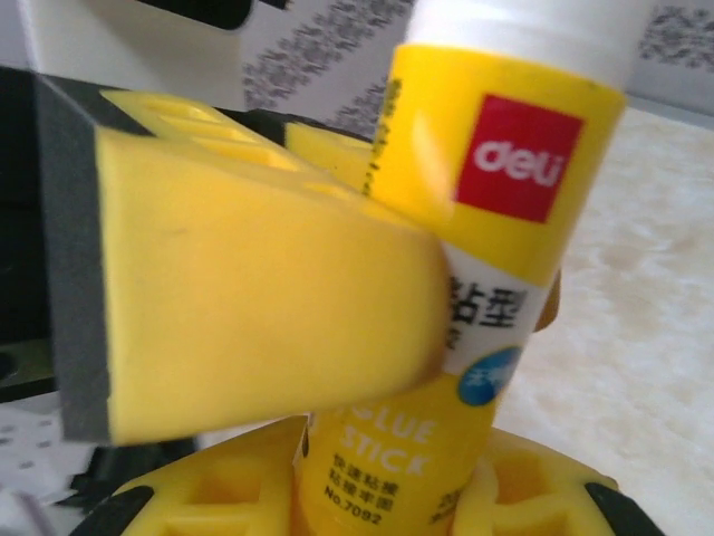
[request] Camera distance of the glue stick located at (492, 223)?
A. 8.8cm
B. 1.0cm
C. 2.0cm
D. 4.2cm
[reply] D. 4.2cm
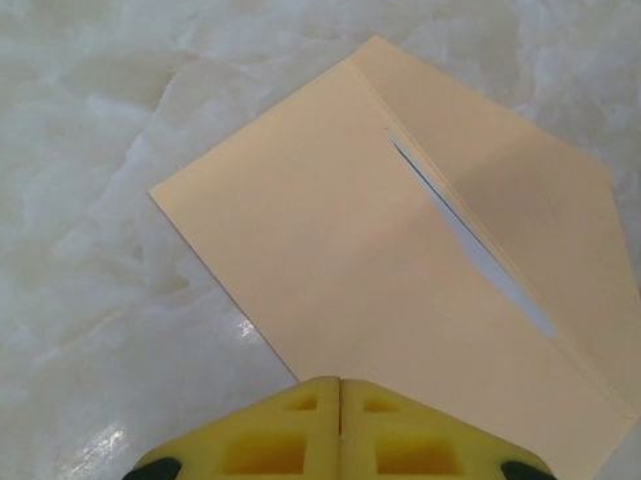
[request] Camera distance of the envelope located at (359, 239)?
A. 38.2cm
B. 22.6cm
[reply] B. 22.6cm
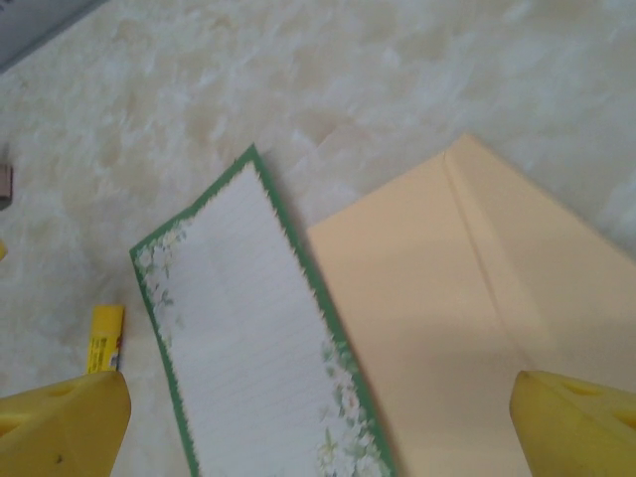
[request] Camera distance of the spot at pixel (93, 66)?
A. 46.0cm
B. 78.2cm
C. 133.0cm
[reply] A. 46.0cm
